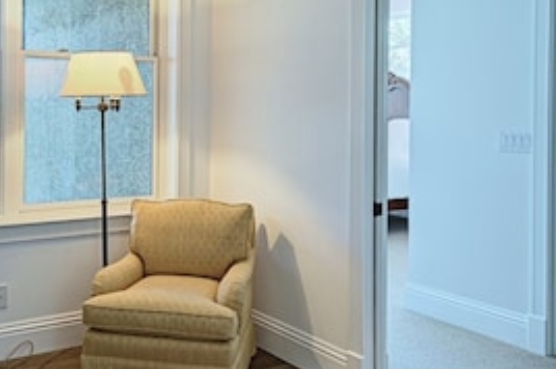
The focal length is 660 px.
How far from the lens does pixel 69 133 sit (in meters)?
3.54

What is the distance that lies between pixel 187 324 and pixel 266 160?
43.8 inches

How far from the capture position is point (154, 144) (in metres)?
3.86

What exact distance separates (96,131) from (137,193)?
0.45m

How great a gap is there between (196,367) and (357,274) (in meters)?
0.84

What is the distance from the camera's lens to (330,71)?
3134 millimetres

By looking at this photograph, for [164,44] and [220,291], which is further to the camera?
[164,44]

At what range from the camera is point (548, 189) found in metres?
3.81

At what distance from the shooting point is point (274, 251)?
11.7 ft

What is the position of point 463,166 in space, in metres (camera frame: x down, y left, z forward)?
(-0.11, -1.10, 4.22)

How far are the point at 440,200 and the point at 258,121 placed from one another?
1427mm

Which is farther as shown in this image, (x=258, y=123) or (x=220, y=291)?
(x=258, y=123)

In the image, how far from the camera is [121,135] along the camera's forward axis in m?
3.72

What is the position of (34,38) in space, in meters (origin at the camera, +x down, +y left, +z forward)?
(-0.78, 1.31, 3.36)

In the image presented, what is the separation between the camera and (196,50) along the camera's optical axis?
3800 mm

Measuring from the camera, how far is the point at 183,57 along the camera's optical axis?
3767mm

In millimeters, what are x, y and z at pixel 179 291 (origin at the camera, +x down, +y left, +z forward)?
(487, 462, 3004)

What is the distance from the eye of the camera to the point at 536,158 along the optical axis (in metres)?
3.85

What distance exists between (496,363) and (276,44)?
2016 mm

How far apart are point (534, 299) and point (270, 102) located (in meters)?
1.81

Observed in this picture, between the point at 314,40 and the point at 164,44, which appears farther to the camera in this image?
the point at 164,44
